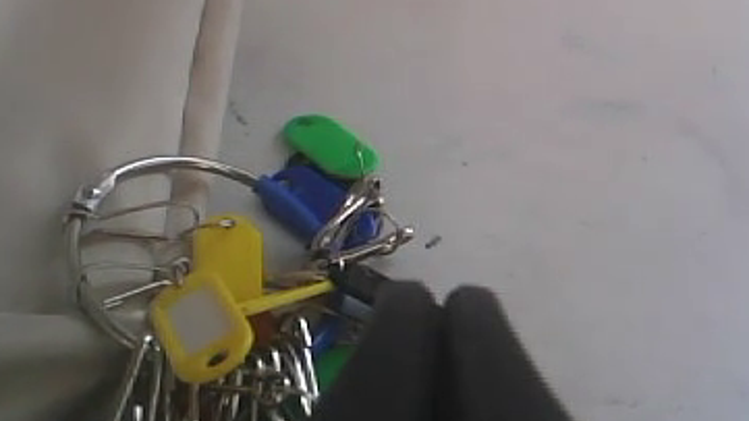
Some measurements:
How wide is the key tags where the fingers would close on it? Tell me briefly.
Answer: Just about 0.8 inches.
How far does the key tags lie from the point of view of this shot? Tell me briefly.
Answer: That's 10.9 inches.
